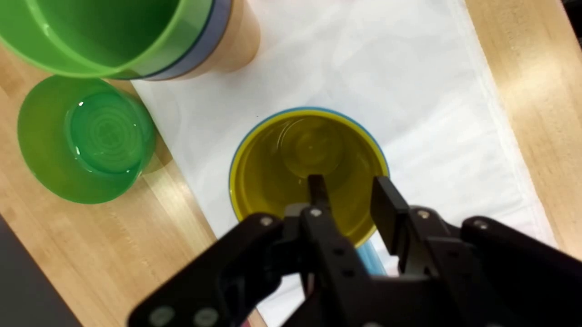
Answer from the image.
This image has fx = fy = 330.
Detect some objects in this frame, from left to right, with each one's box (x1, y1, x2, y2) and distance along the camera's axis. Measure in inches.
green cup: [0, 0, 212, 79]; 7.3 in
green cup: [18, 76, 156, 203]; 13.8 in
white cloth: [134, 0, 555, 327]; 12.2 in

